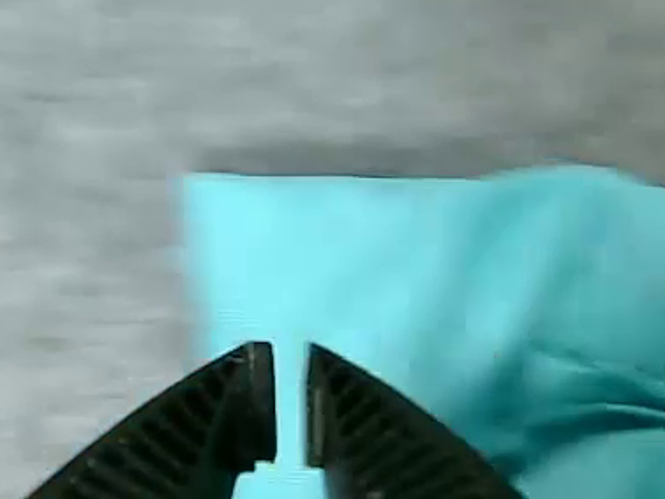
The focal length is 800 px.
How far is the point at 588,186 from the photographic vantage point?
21.8 cm

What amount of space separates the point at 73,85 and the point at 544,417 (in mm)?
156

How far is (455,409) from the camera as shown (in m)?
0.22

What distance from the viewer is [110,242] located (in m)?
0.22

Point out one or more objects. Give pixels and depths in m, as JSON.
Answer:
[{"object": "teal shirt", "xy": [552, 334], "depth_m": 0.223}]

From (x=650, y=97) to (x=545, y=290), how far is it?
0.06 m

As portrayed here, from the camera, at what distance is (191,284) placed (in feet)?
0.73

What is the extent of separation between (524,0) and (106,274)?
0.13 meters

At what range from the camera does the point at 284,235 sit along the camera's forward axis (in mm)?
217

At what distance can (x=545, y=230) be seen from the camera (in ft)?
0.72

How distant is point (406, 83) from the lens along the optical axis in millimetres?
212

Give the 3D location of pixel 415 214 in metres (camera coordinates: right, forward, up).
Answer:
(0.022, 0.217, 0.010)

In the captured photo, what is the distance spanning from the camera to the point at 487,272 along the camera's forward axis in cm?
22.0

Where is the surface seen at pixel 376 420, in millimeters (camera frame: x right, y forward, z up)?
(6, 110, -23)

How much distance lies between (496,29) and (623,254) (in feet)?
0.23
